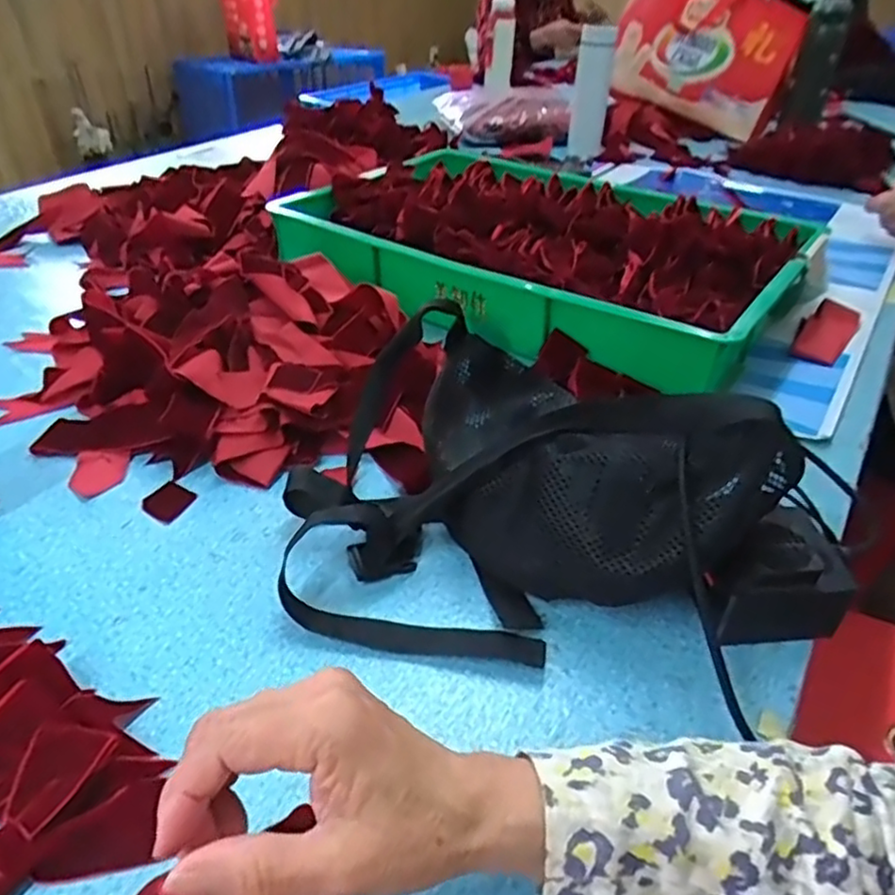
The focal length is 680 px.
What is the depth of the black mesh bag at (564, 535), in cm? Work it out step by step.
Opposite edges: (290, 470), (848, 608)
Actual size ≈ 36.2 cm
Size in pixels = √((848 − 290)² + (608 − 470)²) = 575 px
Distance from the camera = focal length × actual size ÷ size in pixels = 680 × 36.2 ÷ 575 = 42.8 cm
